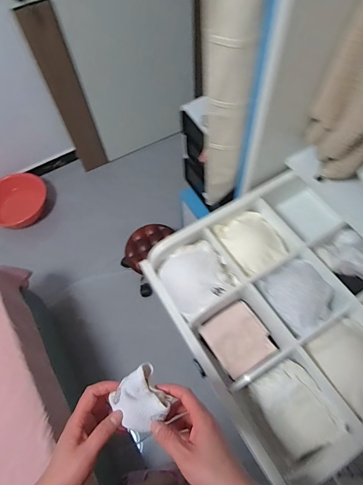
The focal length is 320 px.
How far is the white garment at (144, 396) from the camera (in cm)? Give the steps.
Edges: (131, 372), (164, 421)
True size ~ 7.6 cm
Size in the image = sqrt((164 - 131)**2 + (421 - 372)**2) = 59 px
Distance from the camera = focal length * true size / size in the image = 320 * 7.6 / 59 = 41.2 cm
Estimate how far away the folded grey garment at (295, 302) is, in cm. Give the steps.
Edges: (279, 268), (322, 322)
True size ~ 13.1 cm
Size in the image = sqrt((322 - 279)**2 + (322 - 268)**2) = 69 px
Distance from the camera = focal length * true size / size in the image = 320 * 13.1 / 69 = 60.8 cm
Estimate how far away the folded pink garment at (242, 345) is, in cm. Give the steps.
Edges: (220, 312), (257, 364)
True size ~ 11.9 cm
Size in the image = sqrt((257 - 220)**2 + (364 - 312)**2) = 64 px
Distance from the camera = focal length * true size / size in the image = 320 * 11.9 / 64 = 59.5 cm
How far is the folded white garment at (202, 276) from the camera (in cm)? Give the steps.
Edges: (169, 296), (220, 255)
True size ~ 12.8 cm
Size in the image = sqrt((220 - 169)**2 + (296 - 255)**2) = 65 px
Distance from the camera = focal length * true size / size in the image = 320 * 12.8 / 65 = 63.0 cm
